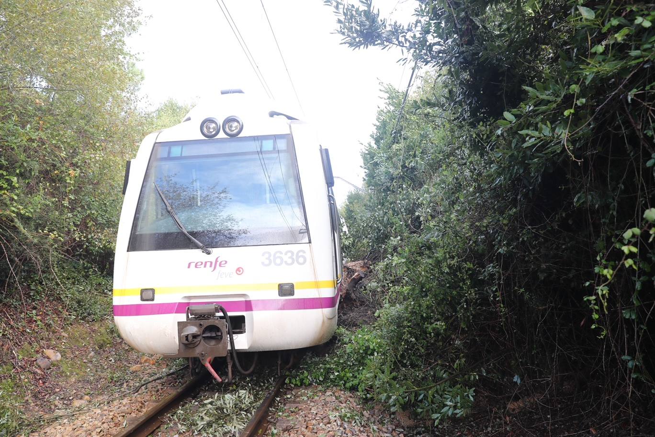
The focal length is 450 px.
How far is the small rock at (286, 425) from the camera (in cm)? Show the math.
Edges: (275, 424), (294, 424)
Actual span ≈ 17.5 cm
Span in the image = 294 - 275 = 19 px
Distance = focal length · actual span / span in the image = 450 · 17.5 / 19 = 414.5 cm
